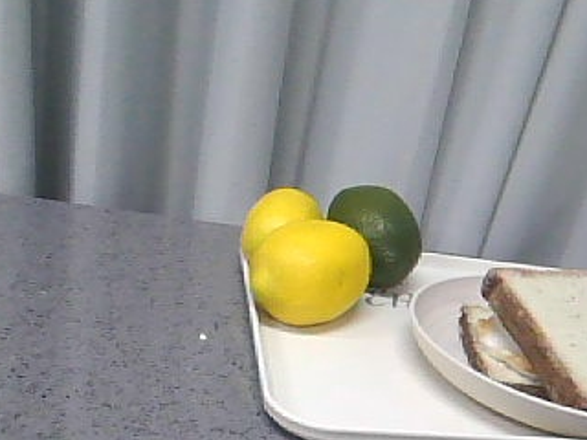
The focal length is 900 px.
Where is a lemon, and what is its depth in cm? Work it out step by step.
Position in the image: (309, 270)
Edge pixels: (250, 273), (369, 273)
Apparent size = 369 − 250 = 119 px
True size ≈ 7.4 cm
Depth = focal length × true size ÷ apparent size = 900 × 7.4 ÷ 119 = 56.0 cm
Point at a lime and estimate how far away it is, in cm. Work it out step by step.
Position in the image: (375, 211)
Edge pixels: (353, 187), (406, 273)
Apparent size = √((406 − 353)² + (273 − 187)²) = 101 px
True size ≈ 7.1 cm
Depth = focal length × true size ÷ apparent size = 900 × 7.1 ÷ 101 = 63.3 cm
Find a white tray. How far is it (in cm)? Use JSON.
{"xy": [349, 380], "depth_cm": 51.1}
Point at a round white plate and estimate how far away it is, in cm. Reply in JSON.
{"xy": [435, 307], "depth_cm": 61.2}
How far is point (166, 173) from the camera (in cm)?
71.7
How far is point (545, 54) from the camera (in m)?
0.71
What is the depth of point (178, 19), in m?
0.67
